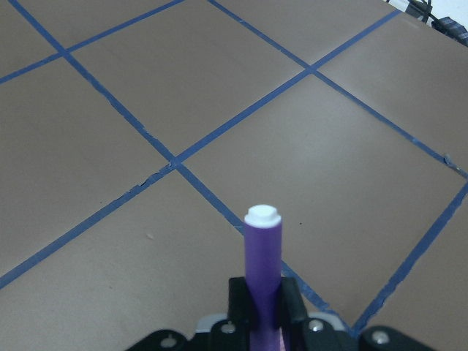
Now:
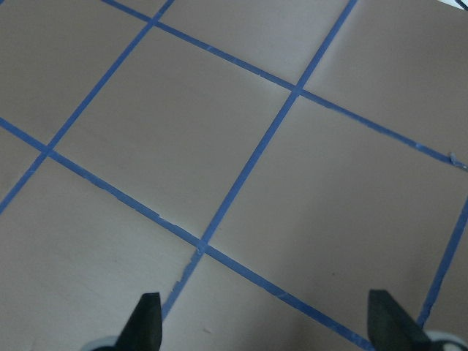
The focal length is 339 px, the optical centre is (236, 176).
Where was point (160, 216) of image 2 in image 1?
[144, 128]
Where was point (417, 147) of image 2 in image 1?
[413, 141]
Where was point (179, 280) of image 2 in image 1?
[140, 184]
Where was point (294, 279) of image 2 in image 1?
hidden
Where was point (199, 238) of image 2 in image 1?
[175, 155]
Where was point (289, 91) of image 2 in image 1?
[303, 68]
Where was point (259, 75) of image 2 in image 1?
[279, 50]
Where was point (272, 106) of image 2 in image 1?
[283, 74]
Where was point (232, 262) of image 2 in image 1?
[200, 184]
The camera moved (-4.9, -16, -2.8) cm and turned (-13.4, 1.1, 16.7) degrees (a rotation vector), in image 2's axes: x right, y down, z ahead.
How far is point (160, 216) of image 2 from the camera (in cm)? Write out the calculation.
Match in image 1: (144, 128)
Lens distortion: small
Corrected for the turn = (144, 128) rotated by (13.4, -1.1, -16.7) degrees = (109, 76)
Shift in y = 76 − 216 = -140 px
Pixels from centre = 76 − 176 = -100 px
Depth = (focal length × move down − pixels from centre × move ahead) / shift = (339 × (-16) − (-100) × (-2.8)) / (-140) = (-5424 − 280) / (-140) = -5704 / (-140) = 40.7 cm
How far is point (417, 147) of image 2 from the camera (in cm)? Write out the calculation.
Match in image 1: (413, 141)
Lens distortion: small
Corrected for the turn = (413, 141) rotated by (13.4, -1.1, -16.7) degrees = (387, 6)
Shift in y = 6 − 147 = -141 px
Pixels from centre = 6 − 176 = -170 px
Depth = (focal length × move down − pixels from centre × move ahead) / shift = (339 × (-16) − (-170) × (-2.8)) / (-141) = (-5424 − 476) / (-141) = -5900 / (-141) = 41.8 cm
